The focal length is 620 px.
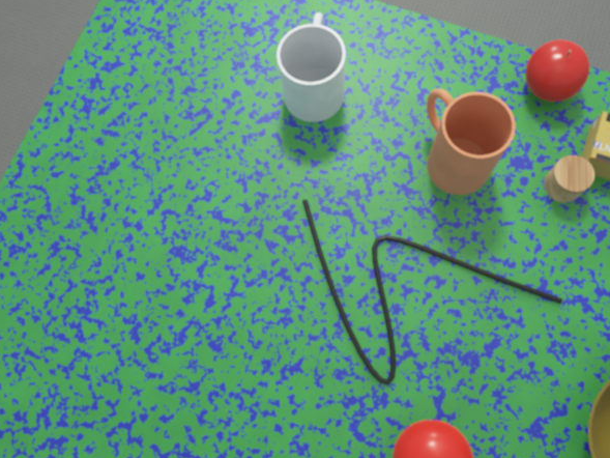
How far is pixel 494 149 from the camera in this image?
72.5 cm

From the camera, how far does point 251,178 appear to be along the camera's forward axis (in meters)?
0.771

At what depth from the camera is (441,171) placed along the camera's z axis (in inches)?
28.15

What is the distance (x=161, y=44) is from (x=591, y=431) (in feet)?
2.297

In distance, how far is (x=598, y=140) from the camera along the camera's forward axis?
2.363ft

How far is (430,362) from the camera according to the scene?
0.696m

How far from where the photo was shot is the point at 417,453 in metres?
0.602

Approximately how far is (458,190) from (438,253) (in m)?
0.080

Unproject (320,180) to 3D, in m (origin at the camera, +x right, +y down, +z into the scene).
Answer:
(0.019, -0.059, 0.766)

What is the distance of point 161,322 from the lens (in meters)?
0.724

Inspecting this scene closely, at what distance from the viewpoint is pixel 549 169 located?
75.5cm

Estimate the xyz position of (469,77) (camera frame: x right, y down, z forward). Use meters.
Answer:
(0.210, -0.194, 0.797)

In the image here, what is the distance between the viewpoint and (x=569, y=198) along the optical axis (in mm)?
729

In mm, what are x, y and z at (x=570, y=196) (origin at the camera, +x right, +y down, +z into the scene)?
(309, -38, 722)
